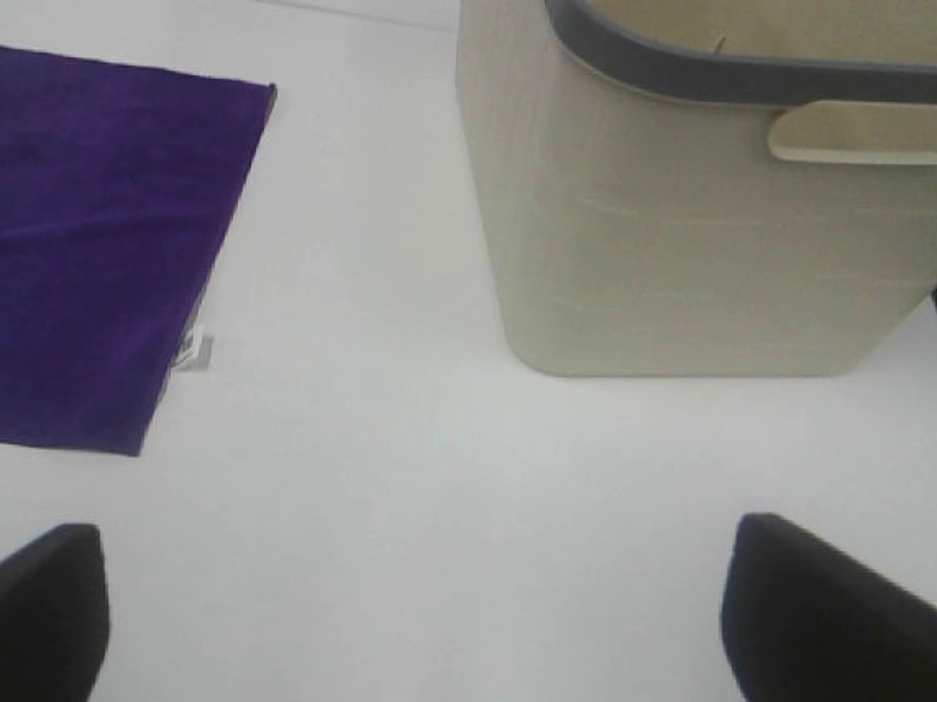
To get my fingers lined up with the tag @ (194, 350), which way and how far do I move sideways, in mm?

Approximately 110 millimetres to the left.

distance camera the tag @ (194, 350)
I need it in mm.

Maybe 440 millimetres.

